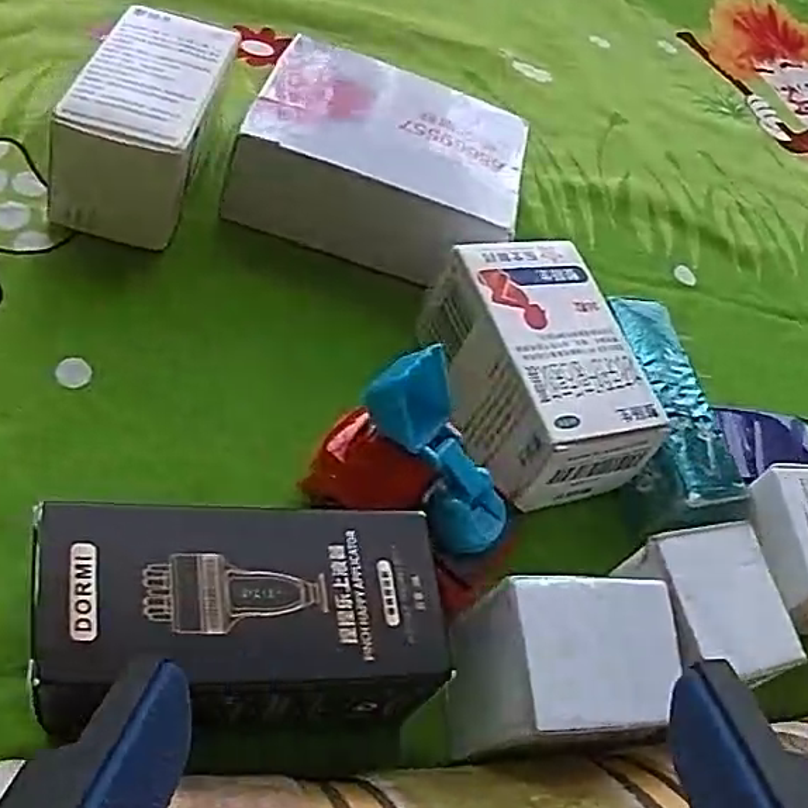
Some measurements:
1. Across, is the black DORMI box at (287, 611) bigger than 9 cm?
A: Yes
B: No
B: No
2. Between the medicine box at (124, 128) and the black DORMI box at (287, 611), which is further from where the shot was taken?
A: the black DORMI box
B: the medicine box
B: the medicine box
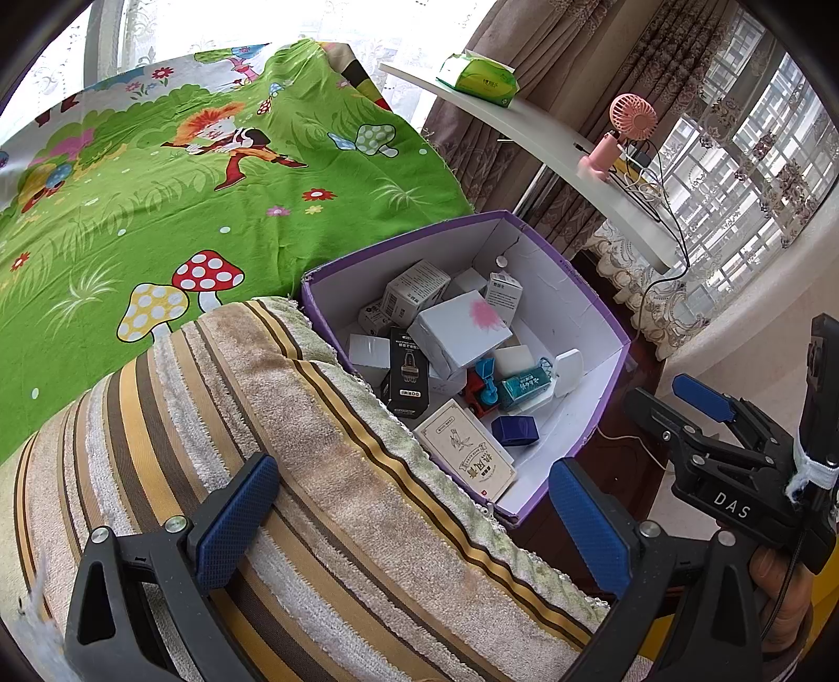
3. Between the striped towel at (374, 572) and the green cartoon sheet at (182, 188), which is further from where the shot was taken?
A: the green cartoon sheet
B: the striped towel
A: the green cartoon sheet
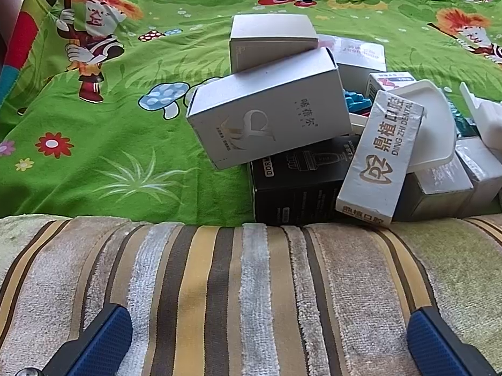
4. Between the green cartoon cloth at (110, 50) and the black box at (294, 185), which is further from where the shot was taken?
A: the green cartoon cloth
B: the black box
A: the green cartoon cloth
